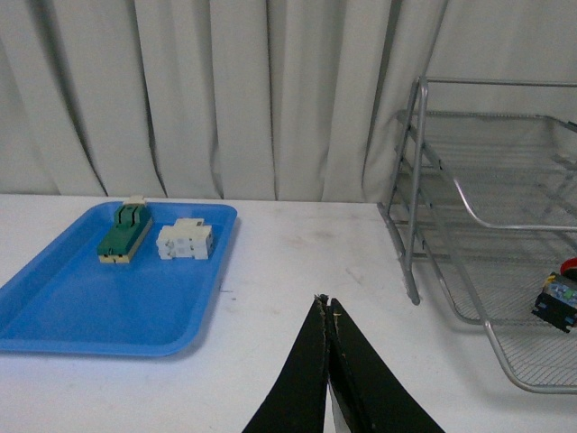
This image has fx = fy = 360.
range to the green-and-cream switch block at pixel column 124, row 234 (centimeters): 55.9
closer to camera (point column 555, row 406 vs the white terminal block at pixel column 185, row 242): point column 555, row 406
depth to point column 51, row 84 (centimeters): 59.9
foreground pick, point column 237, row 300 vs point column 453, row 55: point column 237, row 300
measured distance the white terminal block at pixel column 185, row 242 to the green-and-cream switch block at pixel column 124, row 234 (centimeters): 10.2
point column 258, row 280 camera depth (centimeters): 52.0
